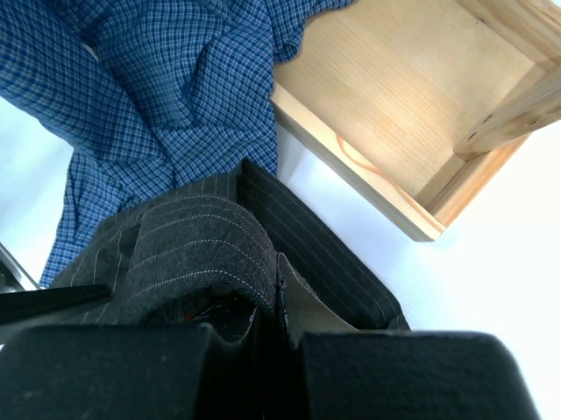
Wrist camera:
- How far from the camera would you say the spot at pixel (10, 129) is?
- Approx. 0.376 meters.
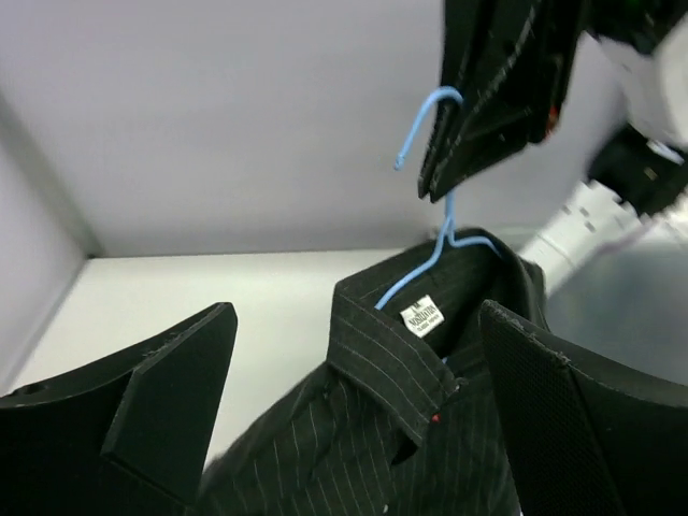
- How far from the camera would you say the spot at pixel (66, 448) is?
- Approx. 0.065 meters.
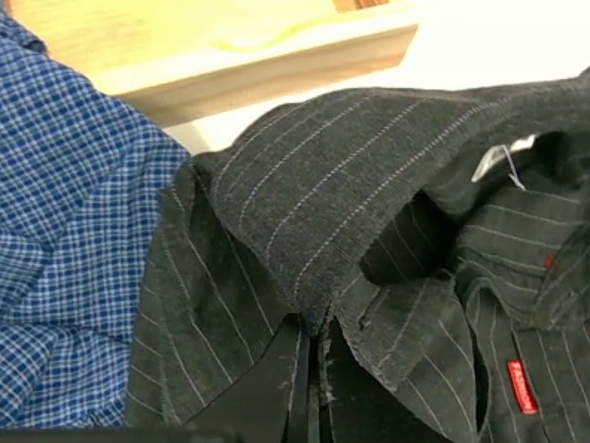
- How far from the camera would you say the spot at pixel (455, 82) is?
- Approx. 0.402 meters.
